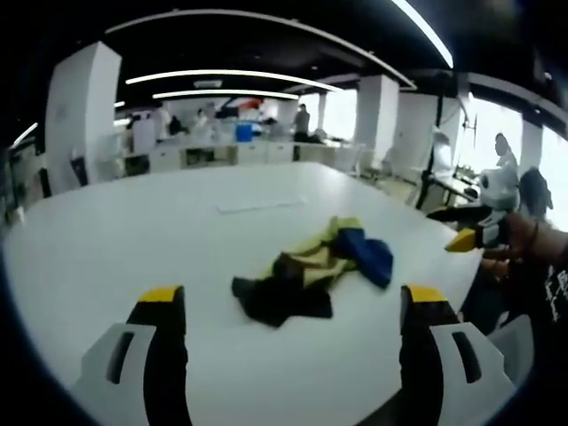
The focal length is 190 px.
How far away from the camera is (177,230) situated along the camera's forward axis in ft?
1.398

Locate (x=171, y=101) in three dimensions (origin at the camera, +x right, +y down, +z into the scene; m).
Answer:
(-3.936, -3.527, 4.546)

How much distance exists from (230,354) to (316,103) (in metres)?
6.749

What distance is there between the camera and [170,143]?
2175 mm

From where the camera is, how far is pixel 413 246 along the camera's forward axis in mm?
435

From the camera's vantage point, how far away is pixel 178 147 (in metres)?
1.833

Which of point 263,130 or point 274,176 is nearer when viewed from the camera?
point 274,176

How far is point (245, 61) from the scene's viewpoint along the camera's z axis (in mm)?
3486

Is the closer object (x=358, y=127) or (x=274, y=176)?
(x=274, y=176)

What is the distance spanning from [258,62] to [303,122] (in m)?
2.039

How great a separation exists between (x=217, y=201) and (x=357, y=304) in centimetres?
52.5

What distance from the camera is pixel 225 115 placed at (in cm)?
496.9

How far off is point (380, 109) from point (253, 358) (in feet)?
15.067

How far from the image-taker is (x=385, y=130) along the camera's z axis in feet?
12.387

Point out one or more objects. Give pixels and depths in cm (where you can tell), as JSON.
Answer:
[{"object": "white table", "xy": [114, 240]}, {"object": "thin pale strip", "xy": [262, 204], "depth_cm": 61.3}, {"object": "crumpled garment", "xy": [313, 271], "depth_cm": 29.0}]

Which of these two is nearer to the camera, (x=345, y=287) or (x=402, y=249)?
(x=345, y=287)

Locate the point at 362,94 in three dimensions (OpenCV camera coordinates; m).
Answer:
(1.768, -2.819, 3.803)

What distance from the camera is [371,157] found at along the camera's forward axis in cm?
362.1
